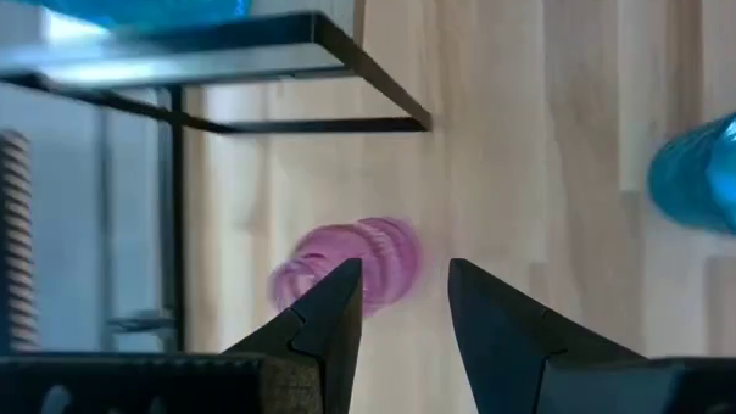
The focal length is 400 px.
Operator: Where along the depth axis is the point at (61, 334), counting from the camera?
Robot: 449 millimeters.
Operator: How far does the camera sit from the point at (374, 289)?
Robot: 222 millimeters.
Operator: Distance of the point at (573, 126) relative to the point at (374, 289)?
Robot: 170 millimeters.
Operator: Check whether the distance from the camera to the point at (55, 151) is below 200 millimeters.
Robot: No.
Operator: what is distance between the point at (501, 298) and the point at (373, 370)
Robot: 258 millimeters.
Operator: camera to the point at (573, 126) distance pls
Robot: 258 millimeters.
